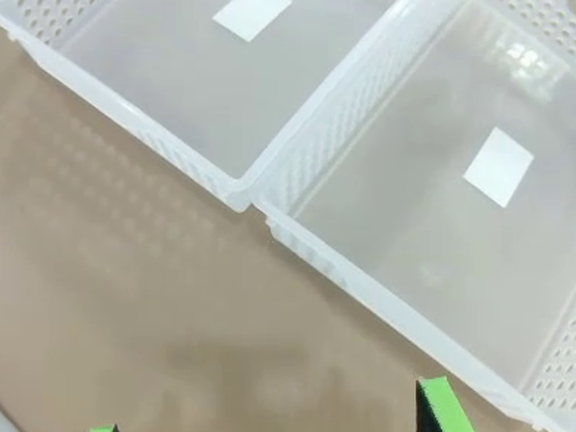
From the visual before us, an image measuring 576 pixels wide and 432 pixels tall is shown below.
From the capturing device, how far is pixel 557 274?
0.346 meters

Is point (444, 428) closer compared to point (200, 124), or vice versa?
point (444, 428)

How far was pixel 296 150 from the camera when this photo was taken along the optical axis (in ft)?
0.958

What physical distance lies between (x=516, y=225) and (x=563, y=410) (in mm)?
142

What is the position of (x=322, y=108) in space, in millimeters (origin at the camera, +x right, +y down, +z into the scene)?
(20, -60, 291)

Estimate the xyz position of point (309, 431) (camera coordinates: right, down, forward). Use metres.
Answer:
(0.014, 0.125, 0.293)

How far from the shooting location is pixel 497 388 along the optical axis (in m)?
0.249

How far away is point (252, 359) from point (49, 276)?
13.3 centimetres

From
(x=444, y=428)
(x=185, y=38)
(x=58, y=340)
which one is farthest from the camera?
(x=185, y=38)

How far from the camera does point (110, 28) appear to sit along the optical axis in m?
0.374

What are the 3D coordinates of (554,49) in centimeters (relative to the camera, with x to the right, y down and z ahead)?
(21.9, -14.0, 38.8)

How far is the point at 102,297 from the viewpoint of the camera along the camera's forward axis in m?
0.300

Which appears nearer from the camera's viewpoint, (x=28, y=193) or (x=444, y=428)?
(x=444, y=428)

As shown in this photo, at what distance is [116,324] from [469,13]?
35.9 centimetres

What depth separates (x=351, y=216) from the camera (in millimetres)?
345

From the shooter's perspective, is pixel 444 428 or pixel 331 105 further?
pixel 331 105

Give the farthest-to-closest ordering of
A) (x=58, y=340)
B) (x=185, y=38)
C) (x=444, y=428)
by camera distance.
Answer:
(x=185, y=38), (x=58, y=340), (x=444, y=428)

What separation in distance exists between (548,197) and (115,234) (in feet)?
1.007

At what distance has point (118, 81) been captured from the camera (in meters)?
0.356

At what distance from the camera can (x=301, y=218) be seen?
0.339 m

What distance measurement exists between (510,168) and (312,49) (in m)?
0.172

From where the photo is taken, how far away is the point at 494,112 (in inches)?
15.20

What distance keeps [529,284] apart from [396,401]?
0.130 metres
